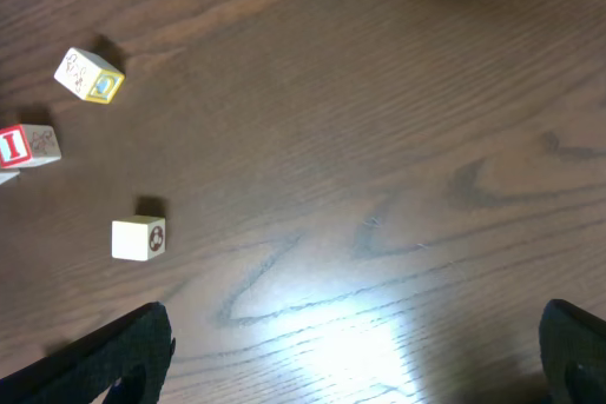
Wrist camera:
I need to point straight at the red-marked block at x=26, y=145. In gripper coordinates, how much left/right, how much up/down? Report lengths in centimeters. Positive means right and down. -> (-26.2, 2.3)
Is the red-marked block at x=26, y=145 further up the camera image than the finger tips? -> yes
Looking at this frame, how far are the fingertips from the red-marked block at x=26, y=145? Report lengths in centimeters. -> 34.2
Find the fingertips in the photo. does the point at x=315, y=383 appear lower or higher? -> lower
